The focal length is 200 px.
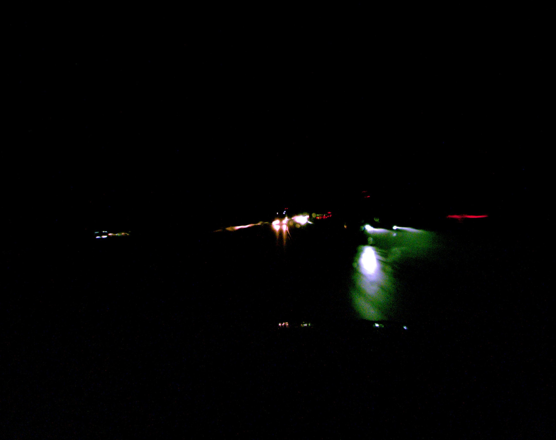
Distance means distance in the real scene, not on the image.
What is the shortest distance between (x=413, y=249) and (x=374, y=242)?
122 inches

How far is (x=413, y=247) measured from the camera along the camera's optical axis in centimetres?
1077

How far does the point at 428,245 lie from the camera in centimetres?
1134

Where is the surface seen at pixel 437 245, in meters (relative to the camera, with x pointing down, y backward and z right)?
(1.32, -11.11, 8.98)

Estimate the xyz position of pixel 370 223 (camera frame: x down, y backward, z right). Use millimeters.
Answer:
(86, -15504, 7251)

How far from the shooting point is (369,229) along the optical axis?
14.8 m

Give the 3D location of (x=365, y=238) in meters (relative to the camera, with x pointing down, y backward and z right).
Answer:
(1.23, -14.81, 6.54)

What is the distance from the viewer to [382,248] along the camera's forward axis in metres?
10.8

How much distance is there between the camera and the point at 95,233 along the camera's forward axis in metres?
24.6

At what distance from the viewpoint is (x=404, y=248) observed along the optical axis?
33.8ft

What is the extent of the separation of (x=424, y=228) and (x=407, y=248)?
4.49m

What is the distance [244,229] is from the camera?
34877 mm

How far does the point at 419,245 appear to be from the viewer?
11.5 metres

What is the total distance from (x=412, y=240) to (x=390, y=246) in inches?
194

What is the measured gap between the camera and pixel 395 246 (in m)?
11.0
